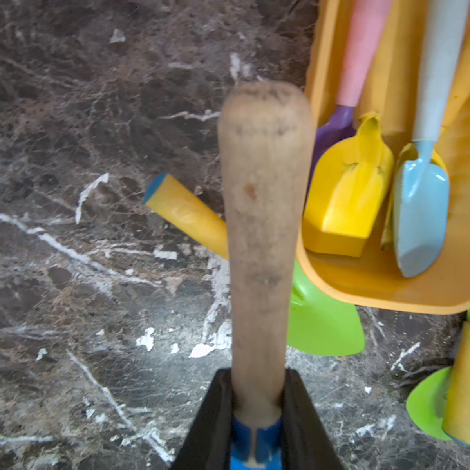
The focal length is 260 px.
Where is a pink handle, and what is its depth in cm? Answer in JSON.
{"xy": [364, 49], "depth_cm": 17.4}
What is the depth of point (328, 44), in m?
0.146
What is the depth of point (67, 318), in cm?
20.5
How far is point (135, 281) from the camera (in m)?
0.210
